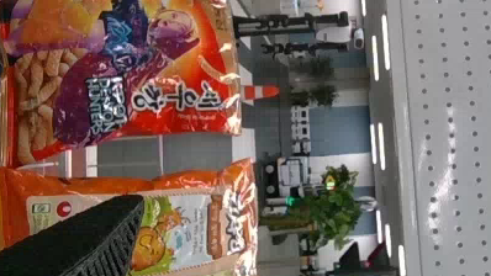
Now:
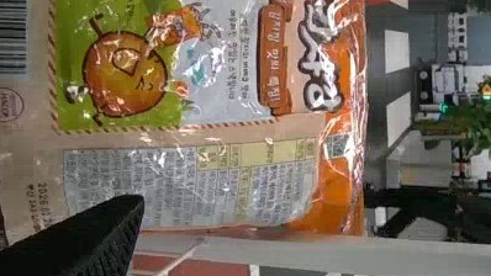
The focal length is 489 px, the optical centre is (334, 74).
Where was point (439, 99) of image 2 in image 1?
[286, 192]
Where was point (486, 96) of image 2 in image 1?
[330, 186]
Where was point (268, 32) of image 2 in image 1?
[211, 216]
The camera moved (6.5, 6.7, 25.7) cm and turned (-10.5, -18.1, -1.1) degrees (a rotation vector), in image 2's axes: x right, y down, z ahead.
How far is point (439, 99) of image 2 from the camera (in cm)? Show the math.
In image 1: (286, 192)
Lens distortion: small
With the camera's turn undone = (286, 192) rotated by (10.5, 18.1, 1.1) degrees = (441, 101)
Disparity in x = 441 − 439 = 2 px, too small to triangulate
Depth ≈ 635.1 cm
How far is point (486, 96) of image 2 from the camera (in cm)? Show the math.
In image 1: (330, 186)
Lens distortion: small
With the camera's turn undone = (330, 186) rotated by (10.5, 18.1, 1.1) degrees = (487, 98)
Disparity in y = 98 − 96 = 2 px, too small to triangulate
Depth ≈ 631.8 cm
